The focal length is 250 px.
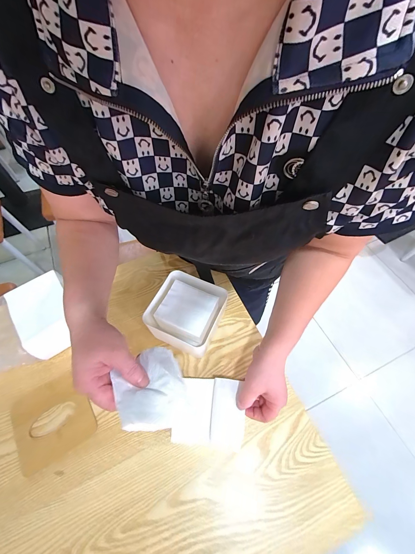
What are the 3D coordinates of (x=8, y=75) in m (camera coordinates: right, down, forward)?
(-0.151, -0.153, 0.186)

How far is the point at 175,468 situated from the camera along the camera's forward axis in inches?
15.69

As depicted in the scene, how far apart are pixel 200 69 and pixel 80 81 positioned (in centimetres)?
8.4

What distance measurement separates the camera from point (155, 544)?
1.165ft

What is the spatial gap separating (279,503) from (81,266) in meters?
0.464

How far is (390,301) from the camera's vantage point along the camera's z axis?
4.885 feet

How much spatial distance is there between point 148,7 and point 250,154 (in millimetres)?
105

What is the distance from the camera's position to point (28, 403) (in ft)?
1.474

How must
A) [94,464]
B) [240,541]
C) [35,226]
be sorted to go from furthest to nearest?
[35,226] > [94,464] > [240,541]

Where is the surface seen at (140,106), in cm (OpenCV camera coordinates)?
(-4.6, -11.8, 16.9)

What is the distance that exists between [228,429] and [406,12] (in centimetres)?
46.0

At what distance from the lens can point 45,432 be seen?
1.383 ft

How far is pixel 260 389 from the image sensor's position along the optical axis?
36.3 centimetres

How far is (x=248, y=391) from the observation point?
1.209 ft

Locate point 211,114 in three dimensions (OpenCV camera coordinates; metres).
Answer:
(0.003, -0.125, 0.189)

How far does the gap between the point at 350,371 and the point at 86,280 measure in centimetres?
136.9

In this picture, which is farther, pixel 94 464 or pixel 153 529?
pixel 94 464

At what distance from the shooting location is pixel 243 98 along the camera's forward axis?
162 mm

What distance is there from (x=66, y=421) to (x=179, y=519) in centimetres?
24.2

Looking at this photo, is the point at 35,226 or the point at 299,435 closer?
the point at 299,435

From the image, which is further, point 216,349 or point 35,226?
point 35,226

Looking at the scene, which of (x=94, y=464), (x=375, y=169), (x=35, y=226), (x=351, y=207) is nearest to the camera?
(x=375, y=169)

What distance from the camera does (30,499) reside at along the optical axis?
379 millimetres
